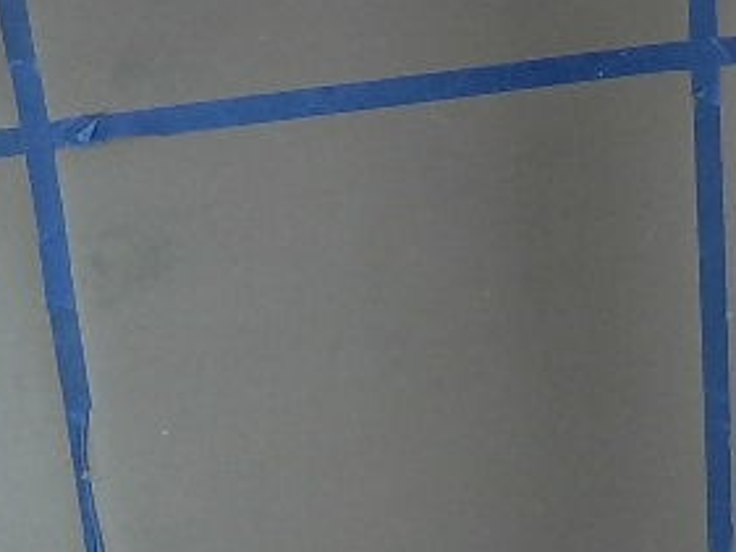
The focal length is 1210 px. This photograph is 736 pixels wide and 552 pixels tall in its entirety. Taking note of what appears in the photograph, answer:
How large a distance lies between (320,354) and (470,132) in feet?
0.319

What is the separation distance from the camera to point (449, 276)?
0.446 metres

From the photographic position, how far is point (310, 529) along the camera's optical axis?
462mm

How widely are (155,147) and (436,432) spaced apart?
15.0cm

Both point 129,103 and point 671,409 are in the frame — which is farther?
point 671,409

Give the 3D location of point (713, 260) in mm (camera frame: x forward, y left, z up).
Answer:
(458, -127, 6)

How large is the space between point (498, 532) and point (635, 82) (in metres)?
0.177

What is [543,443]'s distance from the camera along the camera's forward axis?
0.467 metres

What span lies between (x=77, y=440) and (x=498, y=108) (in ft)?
0.641

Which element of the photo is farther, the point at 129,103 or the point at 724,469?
the point at 724,469

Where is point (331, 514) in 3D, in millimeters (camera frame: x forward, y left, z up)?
(462, 14, -91)

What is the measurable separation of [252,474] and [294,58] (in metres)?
0.155

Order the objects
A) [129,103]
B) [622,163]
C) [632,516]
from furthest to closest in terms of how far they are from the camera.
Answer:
[632,516] → [622,163] → [129,103]

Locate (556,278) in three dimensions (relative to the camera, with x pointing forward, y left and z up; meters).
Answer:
(0.452, -0.069, -0.001)

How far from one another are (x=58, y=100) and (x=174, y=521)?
163mm

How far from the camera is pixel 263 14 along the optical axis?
41.5 cm

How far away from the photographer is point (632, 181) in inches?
17.60

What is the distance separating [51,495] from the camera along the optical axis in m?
0.445

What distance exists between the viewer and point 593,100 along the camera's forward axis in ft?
1.437

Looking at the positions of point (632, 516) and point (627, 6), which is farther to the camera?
point (632, 516)

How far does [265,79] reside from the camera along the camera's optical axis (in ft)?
1.378

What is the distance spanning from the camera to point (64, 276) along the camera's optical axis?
42.6cm

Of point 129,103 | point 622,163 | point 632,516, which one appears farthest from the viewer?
point 632,516
